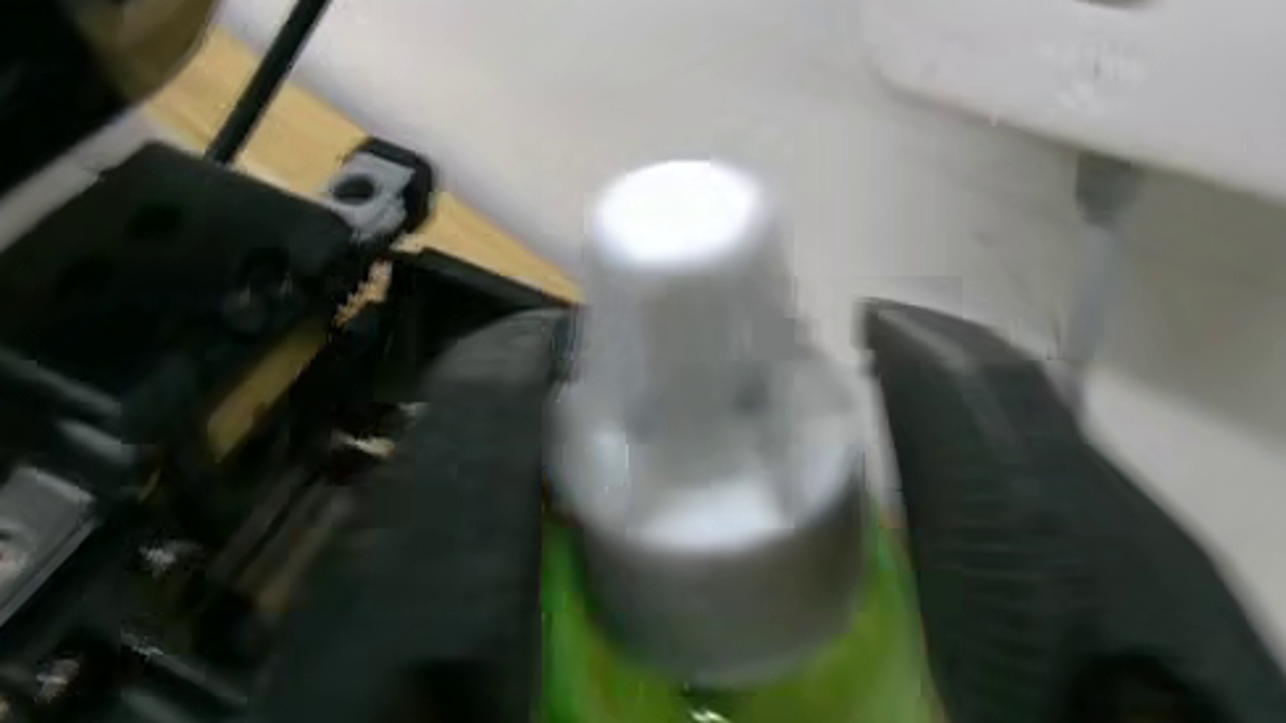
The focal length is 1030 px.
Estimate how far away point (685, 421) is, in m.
0.080
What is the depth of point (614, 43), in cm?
35.3
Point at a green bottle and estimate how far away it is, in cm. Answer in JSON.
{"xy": [682, 516], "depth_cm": 8.0}
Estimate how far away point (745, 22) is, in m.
0.303
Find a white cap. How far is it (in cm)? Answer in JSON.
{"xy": [711, 464], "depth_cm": 8.1}
